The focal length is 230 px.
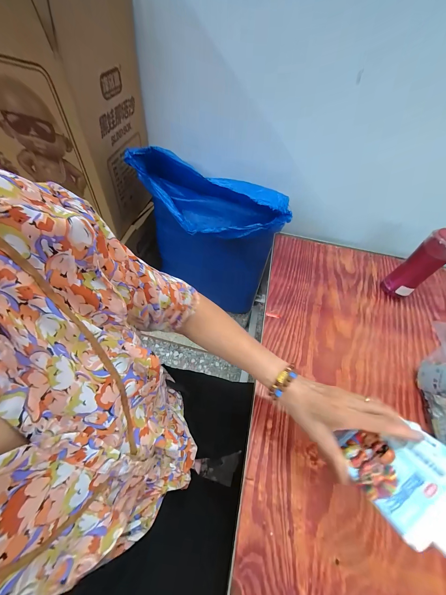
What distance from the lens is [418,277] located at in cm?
55.7

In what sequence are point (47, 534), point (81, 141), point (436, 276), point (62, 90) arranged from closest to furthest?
point (47, 534) → point (62, 90) → point (81, 141) → point (436, 276)

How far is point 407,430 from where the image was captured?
265 mm

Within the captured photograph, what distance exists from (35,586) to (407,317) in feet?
2.508

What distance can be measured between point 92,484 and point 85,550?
5.5 cm

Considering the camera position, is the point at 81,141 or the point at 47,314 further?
the point at 81,141

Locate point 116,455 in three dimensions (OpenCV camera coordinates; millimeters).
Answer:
(-109, 161, 232)

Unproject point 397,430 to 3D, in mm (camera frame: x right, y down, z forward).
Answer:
(204, 155, 266)

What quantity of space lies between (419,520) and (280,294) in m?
0.440

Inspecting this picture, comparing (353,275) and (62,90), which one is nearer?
(62,90)

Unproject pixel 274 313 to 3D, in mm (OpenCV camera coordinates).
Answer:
(127, 39, 565)

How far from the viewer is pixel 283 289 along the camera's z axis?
0.612 meters

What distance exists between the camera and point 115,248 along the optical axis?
0.245 m

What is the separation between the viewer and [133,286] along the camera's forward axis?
264mm

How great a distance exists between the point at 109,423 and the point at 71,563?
124 millimetres

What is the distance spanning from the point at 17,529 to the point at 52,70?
28.22 inches

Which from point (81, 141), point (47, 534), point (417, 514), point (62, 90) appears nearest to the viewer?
point (47, 534)

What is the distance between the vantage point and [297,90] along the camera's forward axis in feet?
1.089

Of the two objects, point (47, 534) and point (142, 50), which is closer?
point (47, 534)

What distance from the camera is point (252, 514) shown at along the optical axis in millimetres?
342

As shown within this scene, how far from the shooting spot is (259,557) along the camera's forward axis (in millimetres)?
316

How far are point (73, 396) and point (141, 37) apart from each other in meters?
1.019

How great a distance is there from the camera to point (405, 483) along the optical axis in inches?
9.92
